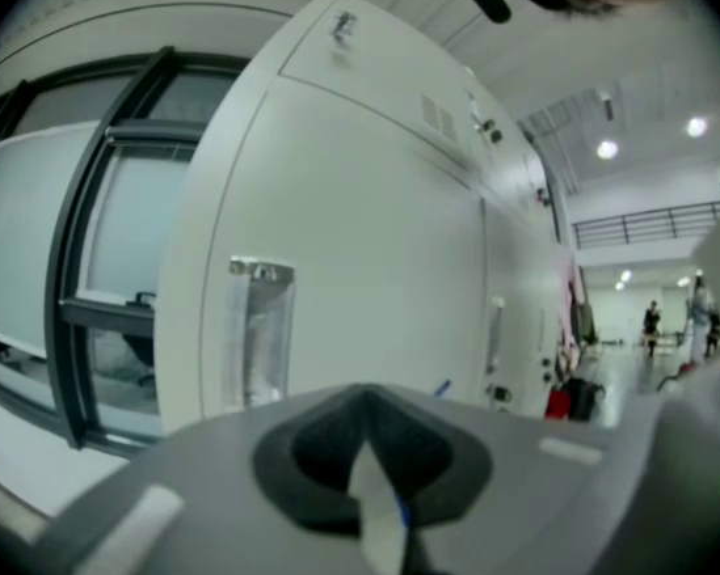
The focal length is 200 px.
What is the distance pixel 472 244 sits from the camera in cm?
22.9

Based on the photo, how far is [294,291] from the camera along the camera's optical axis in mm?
127

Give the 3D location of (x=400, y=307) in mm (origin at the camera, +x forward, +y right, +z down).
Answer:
(169, 35, 17)

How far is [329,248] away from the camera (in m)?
0.140

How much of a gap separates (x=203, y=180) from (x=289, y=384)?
0.148 meters

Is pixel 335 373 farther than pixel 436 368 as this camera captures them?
No

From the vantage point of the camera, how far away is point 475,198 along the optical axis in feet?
0.791

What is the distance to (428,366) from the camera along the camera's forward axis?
18.3 cm

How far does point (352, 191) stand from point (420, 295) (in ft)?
0.361

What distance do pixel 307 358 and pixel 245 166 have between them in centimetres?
14.0

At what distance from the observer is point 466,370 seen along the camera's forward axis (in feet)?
0.707

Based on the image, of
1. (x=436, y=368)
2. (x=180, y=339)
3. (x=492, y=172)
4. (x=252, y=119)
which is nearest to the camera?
(x=180, y=339)

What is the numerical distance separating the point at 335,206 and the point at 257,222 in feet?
0.189

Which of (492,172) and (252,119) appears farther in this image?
(492,172)

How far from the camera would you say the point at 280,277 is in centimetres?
12.2

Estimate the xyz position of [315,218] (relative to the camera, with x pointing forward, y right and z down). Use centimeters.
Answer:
(13.6, -3.2, -5.0)

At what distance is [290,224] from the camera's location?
12.8 centimetres

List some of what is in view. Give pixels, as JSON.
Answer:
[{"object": "clear label holder", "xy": [261, 333]}]
